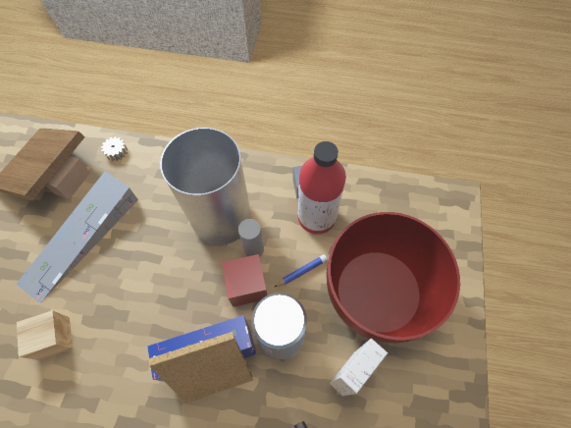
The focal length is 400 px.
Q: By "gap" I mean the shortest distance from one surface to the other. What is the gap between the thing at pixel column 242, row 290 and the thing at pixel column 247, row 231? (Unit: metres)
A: 0.013
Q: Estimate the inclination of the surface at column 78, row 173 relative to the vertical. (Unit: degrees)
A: 0
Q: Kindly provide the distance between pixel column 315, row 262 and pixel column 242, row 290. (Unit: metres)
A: 0.125
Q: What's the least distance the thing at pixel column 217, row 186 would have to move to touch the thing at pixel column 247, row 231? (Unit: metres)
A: 0.015
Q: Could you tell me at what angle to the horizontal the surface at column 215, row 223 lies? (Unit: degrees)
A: 90
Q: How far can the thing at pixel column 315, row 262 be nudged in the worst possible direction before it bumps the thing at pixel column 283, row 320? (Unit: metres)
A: 0.038
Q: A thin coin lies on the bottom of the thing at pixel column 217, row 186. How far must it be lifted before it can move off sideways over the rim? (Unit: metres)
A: 0.169
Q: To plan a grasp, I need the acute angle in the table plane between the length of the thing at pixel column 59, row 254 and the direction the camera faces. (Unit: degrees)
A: 36
